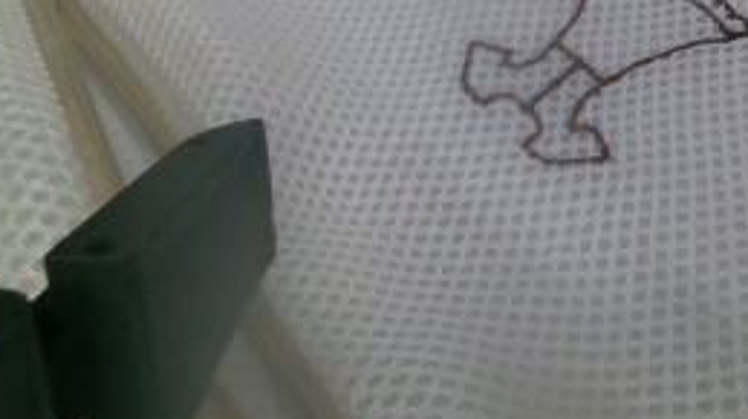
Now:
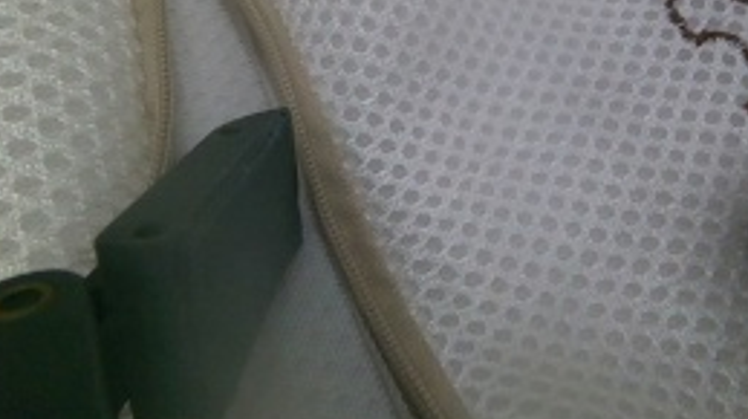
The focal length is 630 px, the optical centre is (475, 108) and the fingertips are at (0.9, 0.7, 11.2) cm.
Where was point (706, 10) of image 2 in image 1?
[489, 79]
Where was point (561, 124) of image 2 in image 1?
[386, 181]
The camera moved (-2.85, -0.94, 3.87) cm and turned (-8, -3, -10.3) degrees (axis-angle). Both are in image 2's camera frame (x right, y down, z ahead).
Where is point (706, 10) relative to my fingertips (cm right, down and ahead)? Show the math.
In image 1: (489, 79)
Lens distortion: small
Without the rotation = (489, 79) rotated by (8, 3, 10.3) degrees = (535, -4)
Disparity in x = 535 - 706 = -171 px
Pixels from centre = 535 - 475 = 60 px
Depth = (focal length * move right - pixels from centre * move ahead) / disparity = (630 * (-2.85) - 60 * 3.87) / (-171) = (-1795.5 - 232.2) / (-171) = -2027.7 / (-171) = 11.9 cm
Right of the camera = (x - centre x) * depth / focal length = (706 - 475) * 11.9 / 630 = 4.4 cm
Down from the camera = (y - centre y) * depth / focal length = (10 - 108) * 11.9 / 630 = -1.9 cm
From the fingertips = (right, down, depth) - fingertips = (4.4, -1.9, 11.9) - (0.9, 0.7, 11.2) = (3.5, -2.6, 0.7) cm
Is that point where the fingertips would close? no
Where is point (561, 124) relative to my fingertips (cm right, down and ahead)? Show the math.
In image 1: (386, 181)
Lens distortion: small
Without the rotation = (386, 181) rotated by (8, 3, 10.3) degrees = (416, 79)
Disparity in x = 416 - 561 = -145 px
Pixels from centre = 416 - 475 = -59 px
Depth = (focal length * move right - pixels from centre * move ahead) / disparity = (630 * (-2.85) - (-59) * 3.87) / (-145) = (-1795.5 - (-228.33)) / (-145) = -1567.17 / (-145) = 10.8 cm
Right of the camera = (x - centre x) * depth / focal length = (561 - 475) * 10.8 / 630 = 1.5 cm
Down from the camera = (y - centre y) * depth / focal length = (124 - 108) * 10.8 / 630 = 0.3 cm
From the fingertips = (right, down, depth) - fingertips = (1.5, 0.3, 10.8) - (0.9, 0.7, 11.2) = (0.6, -0.4, -0.4) cm
Is that point where the fingertips would close? yes
